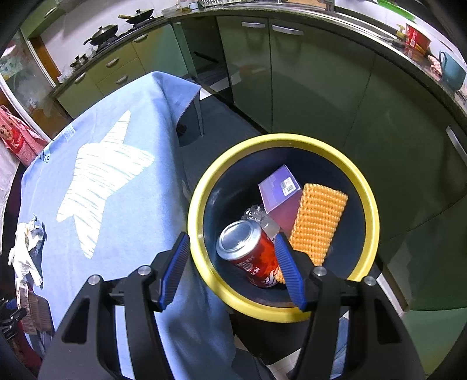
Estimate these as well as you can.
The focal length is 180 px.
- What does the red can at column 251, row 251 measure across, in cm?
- 5.4 centimetres
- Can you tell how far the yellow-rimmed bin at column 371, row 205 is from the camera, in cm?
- 17.0 centimetres
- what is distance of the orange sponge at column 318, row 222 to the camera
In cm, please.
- 20.2 centimetres
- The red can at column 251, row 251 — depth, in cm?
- 19.5 centimetres
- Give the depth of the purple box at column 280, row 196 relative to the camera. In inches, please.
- 8.8 inches
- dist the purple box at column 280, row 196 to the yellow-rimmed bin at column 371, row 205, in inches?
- 4.8 inches
